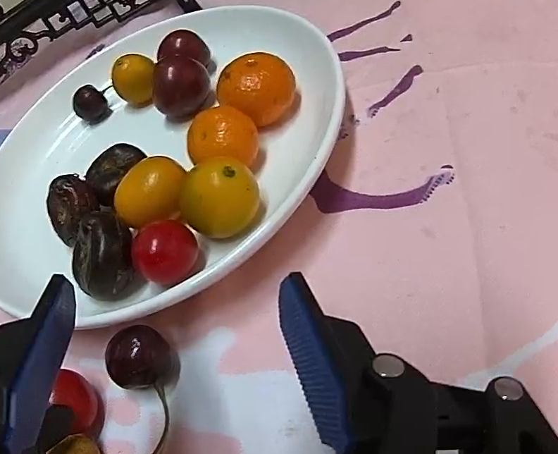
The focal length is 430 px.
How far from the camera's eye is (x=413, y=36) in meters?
0.25

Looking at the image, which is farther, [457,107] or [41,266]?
[41,266]

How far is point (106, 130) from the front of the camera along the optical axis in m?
0.30

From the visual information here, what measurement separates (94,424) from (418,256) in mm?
160

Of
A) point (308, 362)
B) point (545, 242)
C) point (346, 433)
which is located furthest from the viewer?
point (545, 242)

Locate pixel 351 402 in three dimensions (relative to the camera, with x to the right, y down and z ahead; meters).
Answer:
(0.015, 0.033, 0.078)

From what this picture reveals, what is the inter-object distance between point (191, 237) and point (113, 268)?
3.7cm

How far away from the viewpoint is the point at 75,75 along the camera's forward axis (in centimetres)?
31.0

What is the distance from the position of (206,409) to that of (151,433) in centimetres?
2.7

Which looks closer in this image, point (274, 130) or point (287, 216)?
point (287, 216)

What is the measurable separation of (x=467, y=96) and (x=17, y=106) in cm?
43.5

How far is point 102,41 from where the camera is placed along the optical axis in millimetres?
419

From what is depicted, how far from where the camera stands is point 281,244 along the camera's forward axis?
20.3 centimetres

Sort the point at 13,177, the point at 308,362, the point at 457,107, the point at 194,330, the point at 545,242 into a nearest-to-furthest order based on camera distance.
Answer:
the point at 308,362, the point at 545,242, the point at 194,330, the point at 457,107, the point at 13,177

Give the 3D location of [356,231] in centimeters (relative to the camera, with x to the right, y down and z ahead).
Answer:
(3.5, 0.3, 19.4)

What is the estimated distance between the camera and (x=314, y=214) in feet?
0.68

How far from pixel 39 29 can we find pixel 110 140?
0.23 metres

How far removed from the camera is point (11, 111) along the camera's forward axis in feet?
1.30

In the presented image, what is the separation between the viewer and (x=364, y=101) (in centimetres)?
23.5

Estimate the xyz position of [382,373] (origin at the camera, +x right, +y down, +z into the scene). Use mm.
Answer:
(22, 29, 82)

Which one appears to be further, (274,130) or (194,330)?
(274,130)

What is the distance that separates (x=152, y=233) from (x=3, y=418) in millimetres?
122

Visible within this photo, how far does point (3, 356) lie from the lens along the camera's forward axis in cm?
7.4
